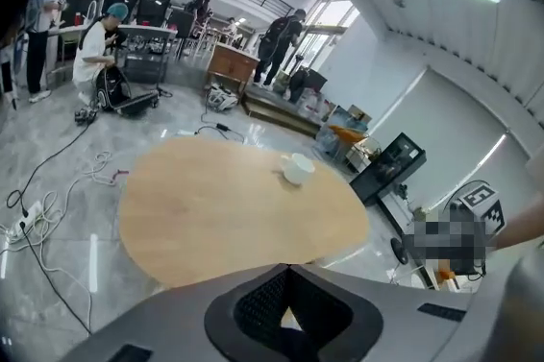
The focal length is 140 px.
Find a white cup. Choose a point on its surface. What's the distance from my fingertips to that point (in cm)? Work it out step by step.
Where the fingertips would meet: at (301, 255), depth ≈ 11.0 cm
White cup: at (296, 169), depth ≈ 52.2 cm
Ahead = object depth - fingertip depth = 52.2 - 11.0 = 41.2 cm
Right of the fingertips ≈ 1.0 cm
Down from the fingertips ≈ -12.8 cm
Straight-line distance = √(ahead² + right² + down²) = √(41.2² + 1.0² + (-12.8)²) = 43.2 cm
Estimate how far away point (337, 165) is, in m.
2.644
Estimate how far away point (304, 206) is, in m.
0.521
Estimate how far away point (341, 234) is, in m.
0.527
